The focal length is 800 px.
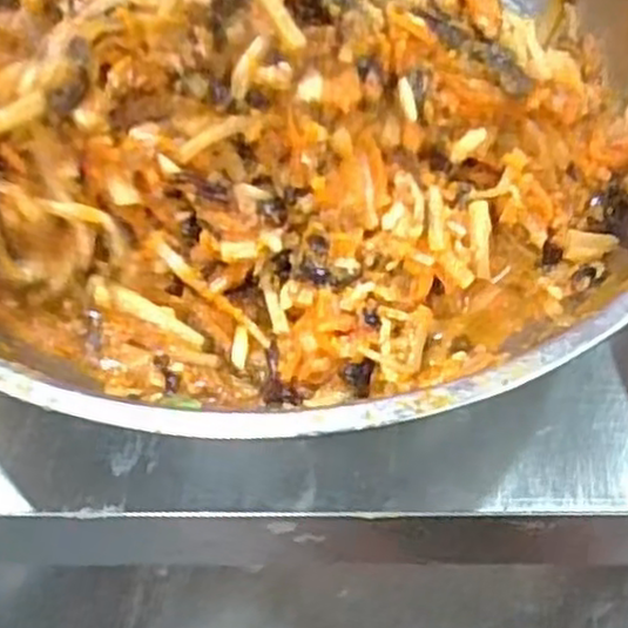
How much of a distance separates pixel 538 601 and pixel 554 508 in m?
0.27

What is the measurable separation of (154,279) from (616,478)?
0.15 meters

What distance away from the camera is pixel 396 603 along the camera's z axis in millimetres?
457

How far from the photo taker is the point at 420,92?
0.25 metres

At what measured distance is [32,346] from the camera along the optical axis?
0.777ft

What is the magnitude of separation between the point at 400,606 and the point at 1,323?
0.31 metres

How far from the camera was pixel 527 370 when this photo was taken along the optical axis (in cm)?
16.4

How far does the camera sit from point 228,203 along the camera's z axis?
0.811ft

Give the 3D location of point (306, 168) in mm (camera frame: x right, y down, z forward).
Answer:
(0, -38, 242)

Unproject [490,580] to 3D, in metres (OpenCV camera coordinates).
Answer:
(0.107, 0.161, 0.457)

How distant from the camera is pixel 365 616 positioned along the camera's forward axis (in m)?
0.46

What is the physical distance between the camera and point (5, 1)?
0.25m

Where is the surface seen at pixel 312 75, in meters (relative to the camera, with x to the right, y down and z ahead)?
(0.002, -0.062, 0.241)

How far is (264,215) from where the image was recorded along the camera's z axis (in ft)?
0.82

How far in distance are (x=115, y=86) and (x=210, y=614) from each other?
32.8 centimetres

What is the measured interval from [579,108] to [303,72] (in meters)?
0.09

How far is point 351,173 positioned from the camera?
0.803ft
